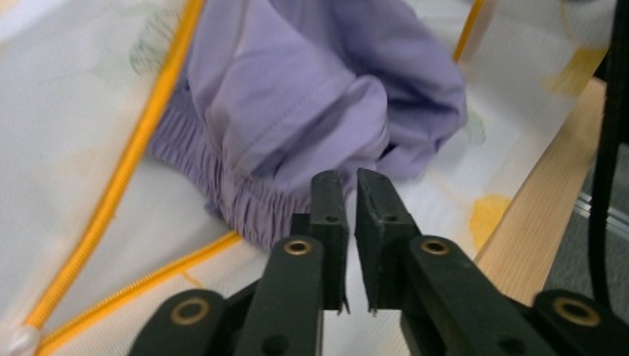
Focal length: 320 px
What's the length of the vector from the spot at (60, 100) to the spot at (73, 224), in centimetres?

Approx. 9.8 centimetres

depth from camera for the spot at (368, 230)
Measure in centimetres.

Approx. 8.1 centimetres

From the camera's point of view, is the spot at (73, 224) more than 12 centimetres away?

Yes

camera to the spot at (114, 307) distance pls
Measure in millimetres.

Approx. 125 millimetres

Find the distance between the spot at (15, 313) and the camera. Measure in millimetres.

Approx. 121 millimetres

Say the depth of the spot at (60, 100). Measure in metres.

Approx. 0.196 metres

